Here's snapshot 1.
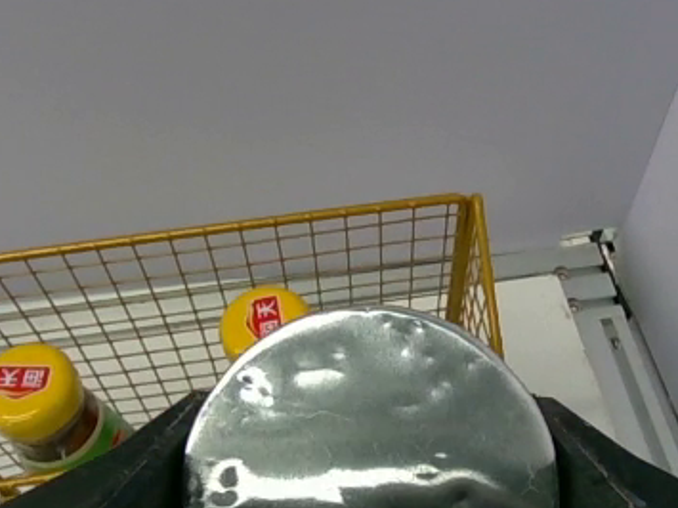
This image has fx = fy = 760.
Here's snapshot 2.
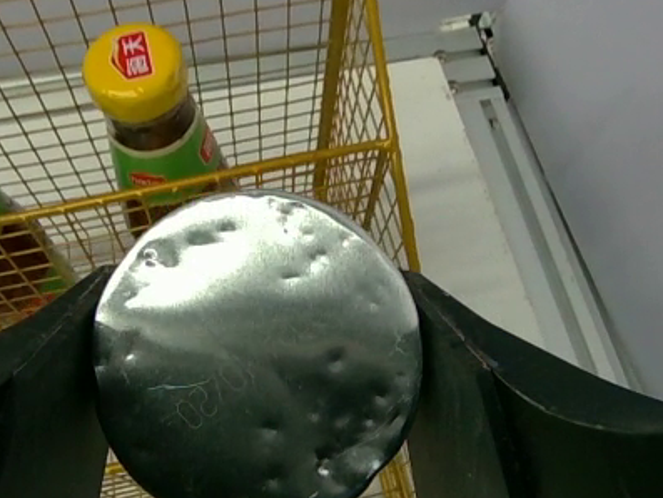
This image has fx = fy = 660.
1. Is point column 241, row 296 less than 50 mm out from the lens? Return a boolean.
False
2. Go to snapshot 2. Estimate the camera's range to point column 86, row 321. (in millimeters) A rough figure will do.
Point column 86, row 321 appears at a camera distance of 113 mm.
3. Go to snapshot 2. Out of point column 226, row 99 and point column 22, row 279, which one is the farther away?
Between point column 226, row 99 and point column 22, row 279, the one lying at greater depth is point column 226, row 99.
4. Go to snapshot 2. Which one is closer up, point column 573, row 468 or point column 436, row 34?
Depth-wise, of point column 573, row 468 and point column 436, row 34, the nearer is point column 573, row 468.
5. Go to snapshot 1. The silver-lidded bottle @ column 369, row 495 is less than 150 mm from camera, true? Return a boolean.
True
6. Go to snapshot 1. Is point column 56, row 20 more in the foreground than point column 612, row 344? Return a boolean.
True
